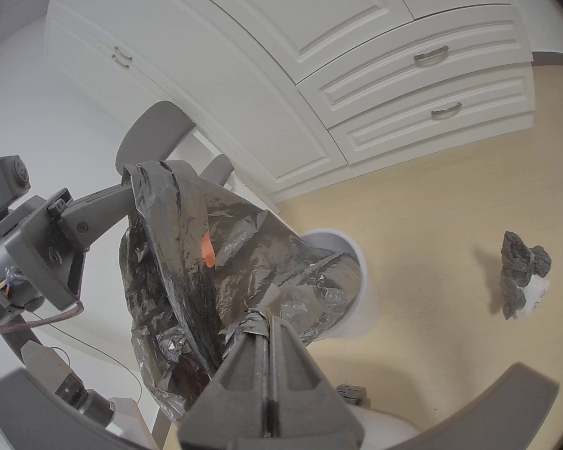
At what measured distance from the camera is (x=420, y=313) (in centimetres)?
34.5

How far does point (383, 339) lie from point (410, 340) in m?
0.064

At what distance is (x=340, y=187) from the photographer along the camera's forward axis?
0.781 metres

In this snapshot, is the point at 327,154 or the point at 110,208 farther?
the point at 327,154

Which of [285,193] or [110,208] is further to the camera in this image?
[285,193]

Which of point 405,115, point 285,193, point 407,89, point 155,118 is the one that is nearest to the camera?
point 407,89

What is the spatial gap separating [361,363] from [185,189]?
0.515 m

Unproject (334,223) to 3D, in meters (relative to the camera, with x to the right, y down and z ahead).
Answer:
(0.206, -0.006, 0.689)

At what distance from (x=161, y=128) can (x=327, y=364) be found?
0.990 metres

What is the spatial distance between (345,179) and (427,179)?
34.0 cm

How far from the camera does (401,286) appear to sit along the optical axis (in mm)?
412

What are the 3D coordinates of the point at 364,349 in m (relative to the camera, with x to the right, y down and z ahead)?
(0.215, 0.309, 0.378)

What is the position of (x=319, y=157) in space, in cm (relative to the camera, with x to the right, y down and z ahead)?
(15.8, -27.4, 70.2)

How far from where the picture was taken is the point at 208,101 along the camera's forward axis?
0.571m

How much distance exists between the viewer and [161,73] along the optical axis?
469 mm

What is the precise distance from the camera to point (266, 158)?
0.770m

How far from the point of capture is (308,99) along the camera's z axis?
1.668ft

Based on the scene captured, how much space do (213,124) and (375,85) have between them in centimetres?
60.7

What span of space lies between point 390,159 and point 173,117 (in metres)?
0.869

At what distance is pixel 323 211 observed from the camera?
76.4 centimetres

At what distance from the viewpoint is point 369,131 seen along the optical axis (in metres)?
0.552

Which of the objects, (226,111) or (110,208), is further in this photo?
(226,111)

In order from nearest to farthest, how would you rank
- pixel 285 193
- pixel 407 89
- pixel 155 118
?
pixel 407 89
pixel 155 118
pixel 285 193
